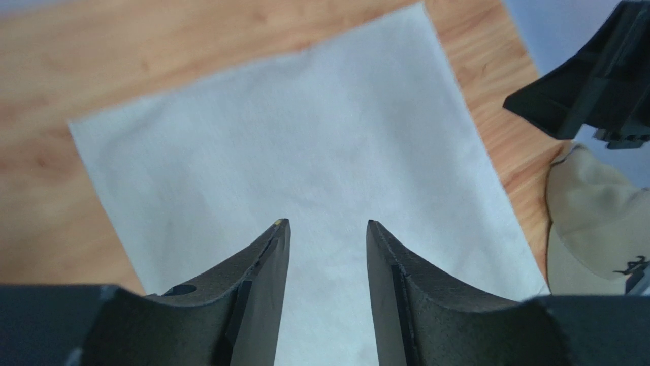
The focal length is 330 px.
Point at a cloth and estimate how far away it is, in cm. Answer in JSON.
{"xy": [321, 138], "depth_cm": 42.2}
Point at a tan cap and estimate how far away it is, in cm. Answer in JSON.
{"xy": [599, 207], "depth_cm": 45.2}
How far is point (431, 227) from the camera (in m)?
0.455
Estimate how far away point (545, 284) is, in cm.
50.3
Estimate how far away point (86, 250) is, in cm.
33.2
